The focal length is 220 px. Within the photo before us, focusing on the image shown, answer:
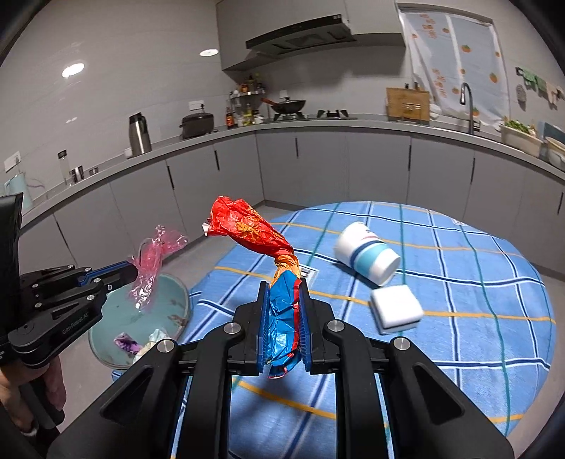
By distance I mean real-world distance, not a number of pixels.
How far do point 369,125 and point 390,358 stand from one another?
1409 millimetres

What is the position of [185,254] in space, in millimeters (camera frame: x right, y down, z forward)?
(-694, 171, 1513)

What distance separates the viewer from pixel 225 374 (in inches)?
2.29

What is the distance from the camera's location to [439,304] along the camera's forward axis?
0.232 meters

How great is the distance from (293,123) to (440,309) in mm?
1542

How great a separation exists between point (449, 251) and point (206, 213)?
1.524 m

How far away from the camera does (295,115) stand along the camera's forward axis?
163.7cm

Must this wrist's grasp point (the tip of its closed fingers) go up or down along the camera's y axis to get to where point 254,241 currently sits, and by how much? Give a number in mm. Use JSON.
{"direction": "up", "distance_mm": 29}

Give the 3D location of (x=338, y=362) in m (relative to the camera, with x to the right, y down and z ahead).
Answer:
(0.021, 0.045, 0.064)

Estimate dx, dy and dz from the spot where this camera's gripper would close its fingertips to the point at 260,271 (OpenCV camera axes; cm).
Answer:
(-3.0, 2.6, 20.8)

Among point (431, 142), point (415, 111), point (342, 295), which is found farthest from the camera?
point (415, 111)

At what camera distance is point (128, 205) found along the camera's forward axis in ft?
3.445

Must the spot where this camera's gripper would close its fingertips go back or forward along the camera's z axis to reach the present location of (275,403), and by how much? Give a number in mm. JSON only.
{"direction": "forward", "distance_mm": 30}

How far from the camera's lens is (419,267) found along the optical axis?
306 mm

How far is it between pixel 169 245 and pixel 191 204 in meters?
1.307

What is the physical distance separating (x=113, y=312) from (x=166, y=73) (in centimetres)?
201.4

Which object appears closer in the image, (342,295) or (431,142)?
(342,295)

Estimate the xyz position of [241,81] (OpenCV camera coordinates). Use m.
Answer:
(-0.436, -1.724, 2.063)

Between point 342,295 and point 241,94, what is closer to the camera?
point 342,295

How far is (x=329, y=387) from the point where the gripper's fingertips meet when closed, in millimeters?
136

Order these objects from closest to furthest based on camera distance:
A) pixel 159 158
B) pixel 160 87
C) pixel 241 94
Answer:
pixel 159 158, pixel 160 87, pixel 241 94

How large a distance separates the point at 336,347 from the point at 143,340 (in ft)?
1.647

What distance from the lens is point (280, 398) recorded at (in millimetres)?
164

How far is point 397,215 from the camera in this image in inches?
17.75

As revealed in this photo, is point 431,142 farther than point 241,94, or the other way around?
point 241,94

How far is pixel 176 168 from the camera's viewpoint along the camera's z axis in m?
1.260

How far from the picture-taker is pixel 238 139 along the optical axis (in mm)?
1622
